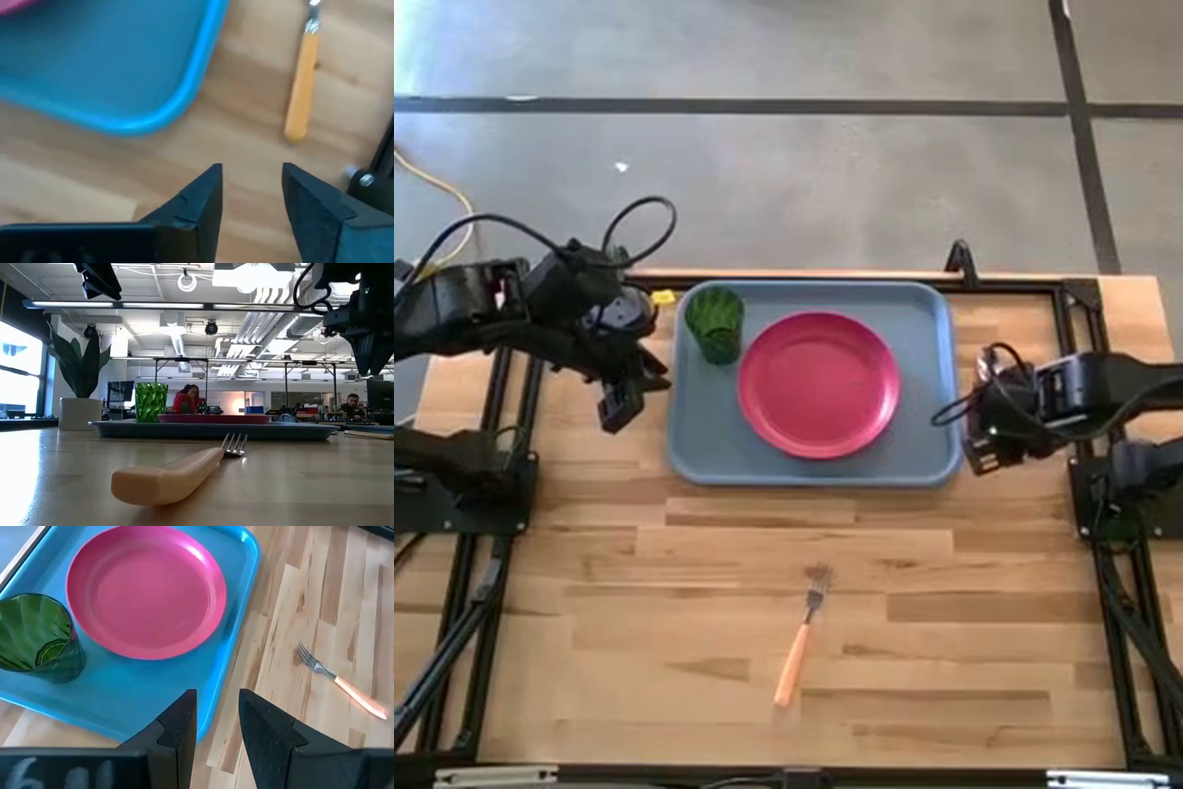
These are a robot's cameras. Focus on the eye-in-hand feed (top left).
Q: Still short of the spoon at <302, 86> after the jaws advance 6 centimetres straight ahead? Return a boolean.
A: True
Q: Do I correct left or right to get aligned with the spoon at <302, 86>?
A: right
